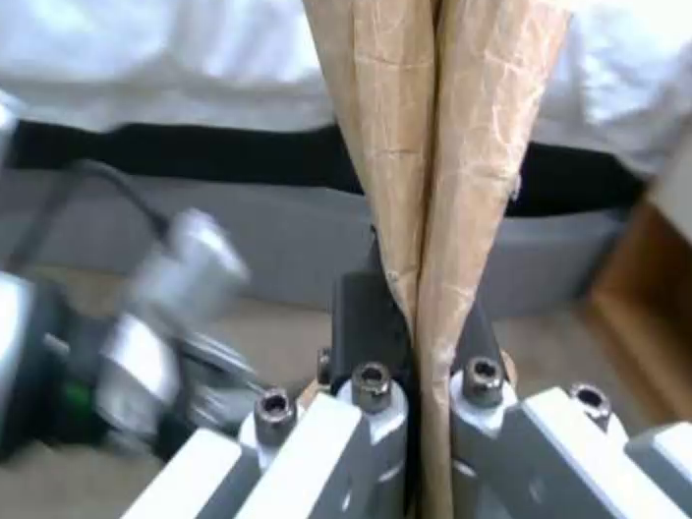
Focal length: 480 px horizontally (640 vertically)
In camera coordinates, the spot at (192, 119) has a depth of 0.617 meters.
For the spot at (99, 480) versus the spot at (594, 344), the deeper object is the spot at (594, 344).
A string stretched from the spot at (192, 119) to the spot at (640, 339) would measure 0.994 meters.
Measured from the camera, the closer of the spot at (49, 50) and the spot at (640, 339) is the spot at (49, 50).
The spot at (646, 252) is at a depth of 1.078 meters.
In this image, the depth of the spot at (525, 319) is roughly 1.078 meters.
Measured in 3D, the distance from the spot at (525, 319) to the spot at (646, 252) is 0.301 meters.
